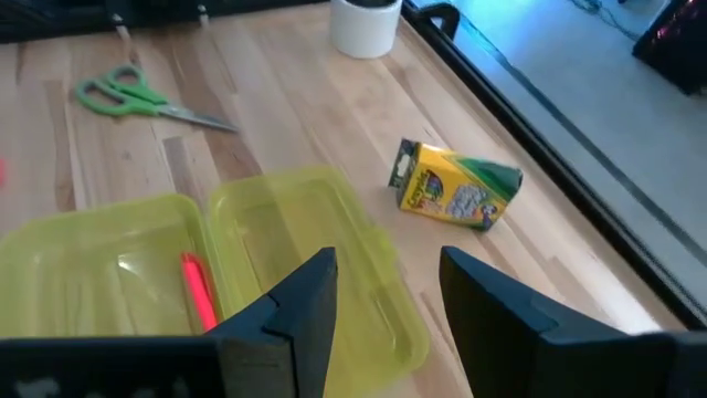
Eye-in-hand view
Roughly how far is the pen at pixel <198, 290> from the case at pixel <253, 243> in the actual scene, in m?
Somewhere around 0.063 m.
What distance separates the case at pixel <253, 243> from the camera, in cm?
34.1 cm from the camera.
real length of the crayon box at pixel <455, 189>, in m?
Looks like 0.121 m.
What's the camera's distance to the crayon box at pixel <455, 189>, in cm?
That's 34.4 cm.
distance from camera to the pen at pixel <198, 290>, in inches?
12.1 in.
